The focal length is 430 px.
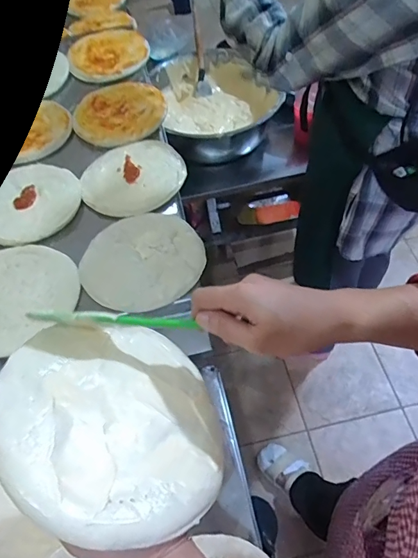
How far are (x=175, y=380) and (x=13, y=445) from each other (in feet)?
0.490

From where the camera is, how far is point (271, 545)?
1107 mm

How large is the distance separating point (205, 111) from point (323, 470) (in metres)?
1.079

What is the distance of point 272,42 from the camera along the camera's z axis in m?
0.697

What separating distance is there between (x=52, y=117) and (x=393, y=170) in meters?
0.727

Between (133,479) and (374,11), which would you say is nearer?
(133,479)

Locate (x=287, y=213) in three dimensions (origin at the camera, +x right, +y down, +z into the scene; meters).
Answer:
(0.335, -0.278, 1.832)

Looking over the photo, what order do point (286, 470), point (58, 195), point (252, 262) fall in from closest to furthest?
point (58, 195)
point (286, 470)
point (252, 262)

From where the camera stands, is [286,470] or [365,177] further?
[286,470]

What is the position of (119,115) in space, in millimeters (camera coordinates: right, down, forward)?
(-196, -360, 941)

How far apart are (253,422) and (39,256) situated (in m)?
0.841

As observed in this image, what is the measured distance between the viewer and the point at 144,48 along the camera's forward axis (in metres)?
1.093

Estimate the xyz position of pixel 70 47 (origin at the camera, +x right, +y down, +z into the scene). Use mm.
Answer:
(-366, -610, 1132)

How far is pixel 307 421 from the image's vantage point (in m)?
1.304

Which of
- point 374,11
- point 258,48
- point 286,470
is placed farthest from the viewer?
point 286,470

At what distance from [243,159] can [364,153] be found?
0.487 meters

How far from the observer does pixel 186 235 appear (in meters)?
0.720

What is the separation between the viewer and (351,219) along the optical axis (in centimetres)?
79.7

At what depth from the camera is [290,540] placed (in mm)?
1119

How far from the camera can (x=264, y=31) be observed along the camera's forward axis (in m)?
0.705

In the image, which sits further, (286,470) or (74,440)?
(286,470)

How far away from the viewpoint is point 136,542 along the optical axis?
298 millimetres

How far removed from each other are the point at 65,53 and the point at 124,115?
330 mm
